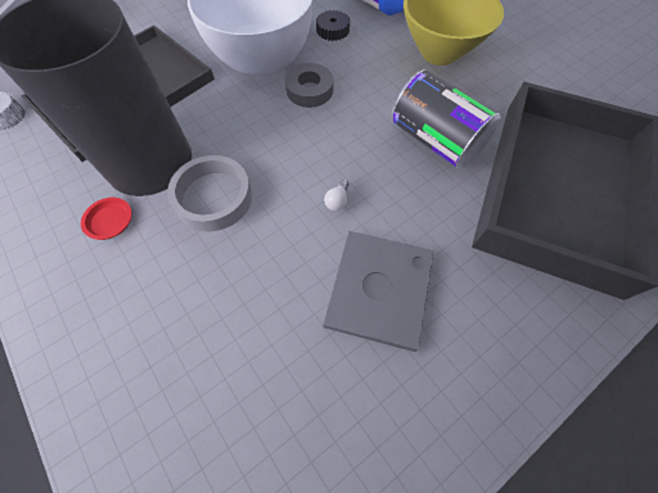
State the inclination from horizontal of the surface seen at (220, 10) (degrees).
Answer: 69
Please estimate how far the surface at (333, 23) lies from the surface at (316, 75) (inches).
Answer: 5
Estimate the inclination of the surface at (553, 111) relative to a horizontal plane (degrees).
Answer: 90
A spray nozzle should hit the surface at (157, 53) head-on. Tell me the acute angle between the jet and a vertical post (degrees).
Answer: 0
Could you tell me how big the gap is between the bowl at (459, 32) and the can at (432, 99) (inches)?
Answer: 2
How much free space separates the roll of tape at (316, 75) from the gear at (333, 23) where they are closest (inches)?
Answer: 3
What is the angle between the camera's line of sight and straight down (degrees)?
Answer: 26
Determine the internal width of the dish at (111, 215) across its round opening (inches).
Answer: 2
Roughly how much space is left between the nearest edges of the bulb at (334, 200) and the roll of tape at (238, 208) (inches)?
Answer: 3
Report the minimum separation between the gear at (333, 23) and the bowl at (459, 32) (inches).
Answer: 4
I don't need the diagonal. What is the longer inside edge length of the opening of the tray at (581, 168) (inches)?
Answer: 9
